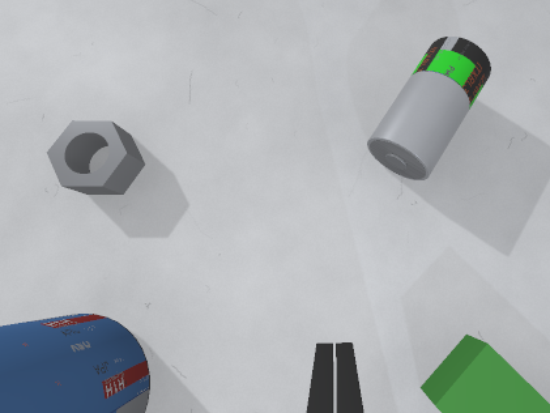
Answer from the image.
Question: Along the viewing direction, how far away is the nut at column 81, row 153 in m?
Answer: 0.186 m.

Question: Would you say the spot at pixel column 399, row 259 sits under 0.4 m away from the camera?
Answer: Yep.

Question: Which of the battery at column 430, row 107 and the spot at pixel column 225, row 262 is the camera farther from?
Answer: The spot at pixel column 225, row 262.

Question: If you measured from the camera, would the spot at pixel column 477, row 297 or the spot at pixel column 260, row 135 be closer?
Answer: The spot at pixel column 477, row 297.

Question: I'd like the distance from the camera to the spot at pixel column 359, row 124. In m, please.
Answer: 0.176 m.

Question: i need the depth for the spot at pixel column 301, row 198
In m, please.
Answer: 0.173 m.

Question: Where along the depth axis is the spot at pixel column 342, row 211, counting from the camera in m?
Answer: 0.168 m.

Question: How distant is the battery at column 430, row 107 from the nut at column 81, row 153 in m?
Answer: 0.168 m.

